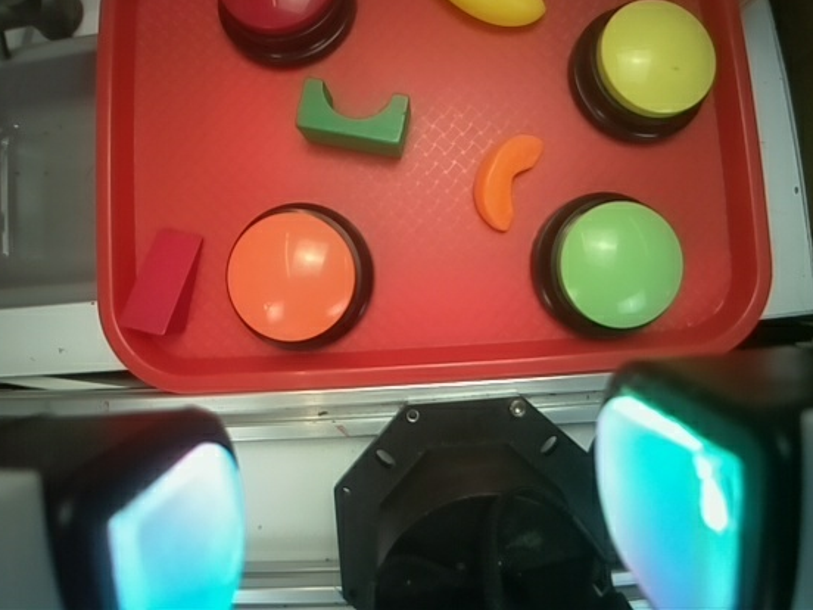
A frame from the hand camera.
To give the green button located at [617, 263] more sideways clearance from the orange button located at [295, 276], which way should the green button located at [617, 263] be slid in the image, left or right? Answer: Right.
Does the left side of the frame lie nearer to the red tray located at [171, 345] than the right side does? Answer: Yes.
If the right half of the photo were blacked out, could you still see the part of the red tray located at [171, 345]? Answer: Yes.
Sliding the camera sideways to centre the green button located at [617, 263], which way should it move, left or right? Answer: Right.
